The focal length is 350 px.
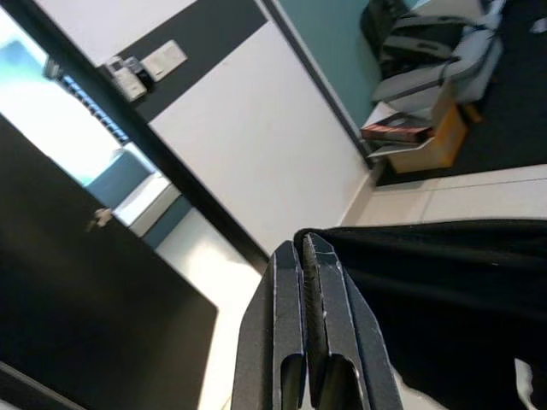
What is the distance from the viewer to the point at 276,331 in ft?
0.232

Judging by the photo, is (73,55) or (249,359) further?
(73,55)

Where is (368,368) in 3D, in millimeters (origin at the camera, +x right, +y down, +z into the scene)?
(18, 31, 65)

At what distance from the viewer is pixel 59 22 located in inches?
35.54

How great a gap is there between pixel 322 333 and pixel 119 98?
1.064 meters

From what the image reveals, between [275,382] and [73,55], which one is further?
[73,55]

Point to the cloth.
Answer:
[444, 291]

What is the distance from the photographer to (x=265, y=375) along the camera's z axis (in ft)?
0.210

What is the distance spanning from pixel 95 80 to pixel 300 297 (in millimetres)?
1079

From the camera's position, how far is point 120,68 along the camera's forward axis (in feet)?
3.193

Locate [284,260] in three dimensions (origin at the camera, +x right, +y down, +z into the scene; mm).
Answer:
(2, 15, 92)

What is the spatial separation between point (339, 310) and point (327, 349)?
0.010 meters

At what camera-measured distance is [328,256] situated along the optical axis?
9.1 cm

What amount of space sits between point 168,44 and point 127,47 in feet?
0.395

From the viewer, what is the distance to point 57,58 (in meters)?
0.940

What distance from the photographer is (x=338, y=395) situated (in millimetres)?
67

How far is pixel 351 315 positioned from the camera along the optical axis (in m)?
0.075

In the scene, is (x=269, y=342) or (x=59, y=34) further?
(x=59, y=34)
